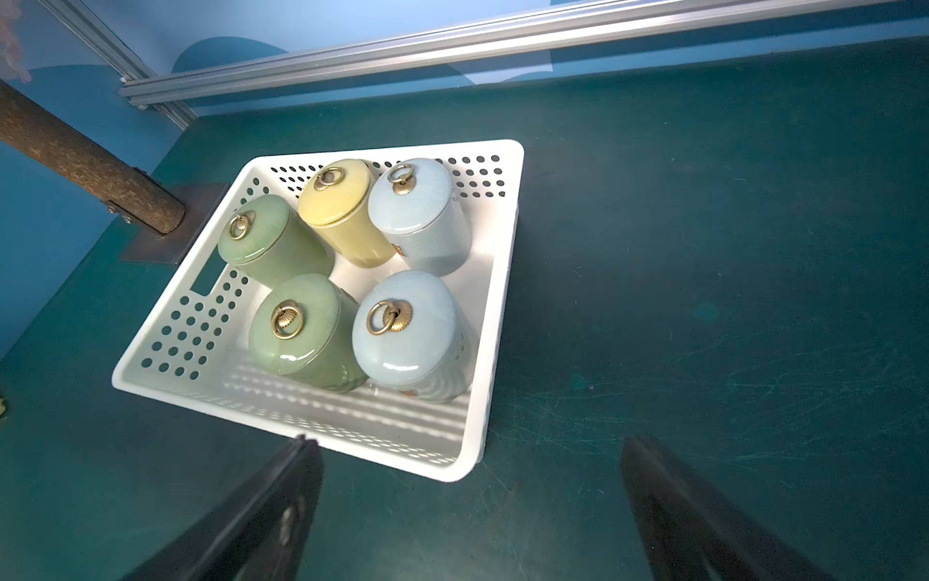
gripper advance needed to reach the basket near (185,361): 20 centimeters
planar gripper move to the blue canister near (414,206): left: 5 centimeters, up: 1 centimeter
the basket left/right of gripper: left
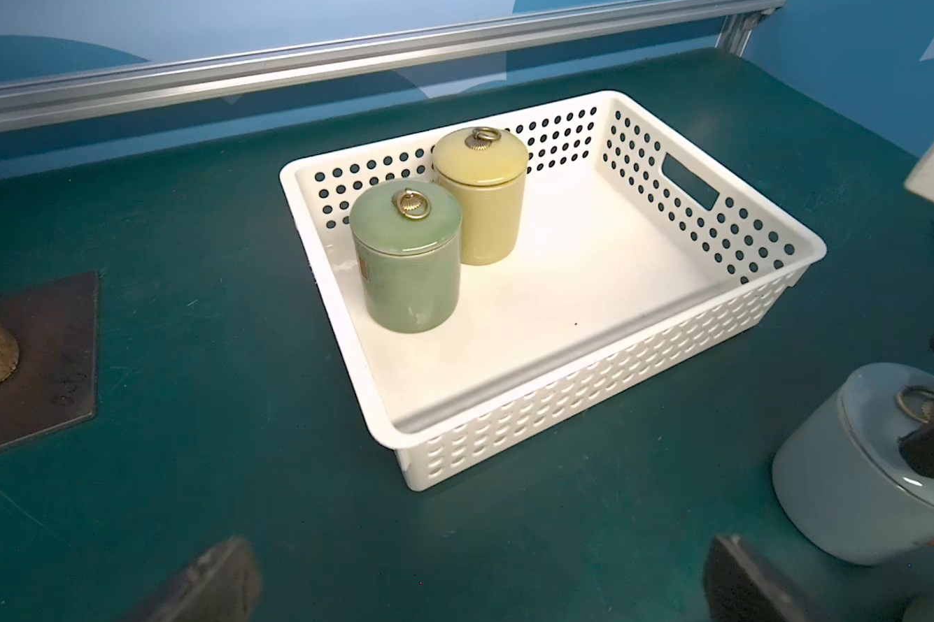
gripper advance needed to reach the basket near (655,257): 32 centimeters
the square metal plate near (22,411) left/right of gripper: left
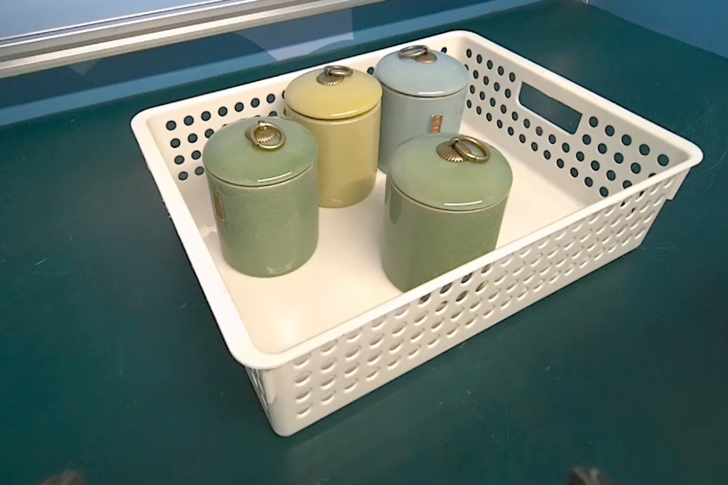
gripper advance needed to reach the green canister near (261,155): 23 centimeters
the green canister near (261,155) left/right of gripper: left
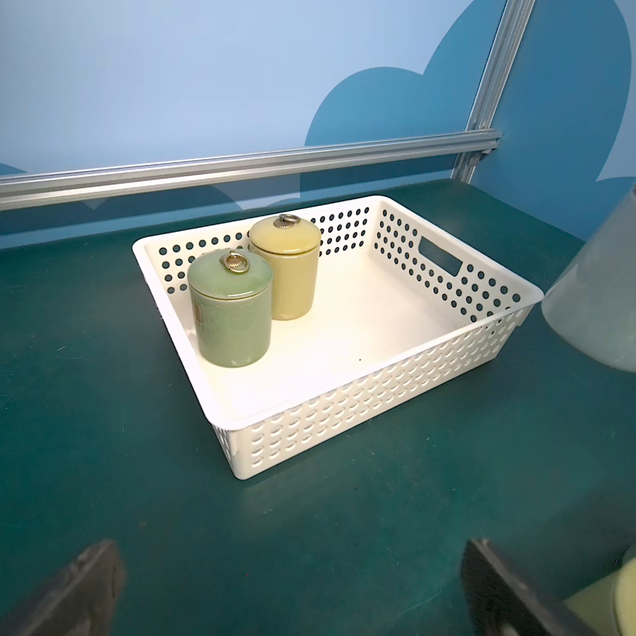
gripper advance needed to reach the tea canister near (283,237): 30 centimeters
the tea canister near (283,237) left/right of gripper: left
